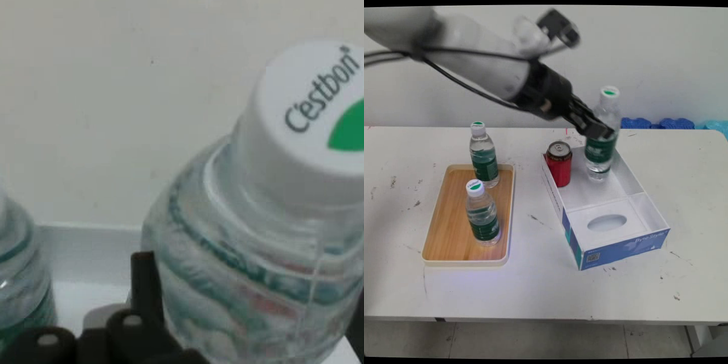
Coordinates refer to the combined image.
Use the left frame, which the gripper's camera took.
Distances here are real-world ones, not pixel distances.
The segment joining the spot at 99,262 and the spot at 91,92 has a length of 6 inches.
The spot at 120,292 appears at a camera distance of 18 inches.
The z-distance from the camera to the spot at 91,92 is 22 inches.
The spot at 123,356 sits 5 inches from the camera.
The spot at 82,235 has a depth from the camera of 16 inches.
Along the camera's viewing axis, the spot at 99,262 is 17 inches out.
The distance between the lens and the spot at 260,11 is 24 inches.
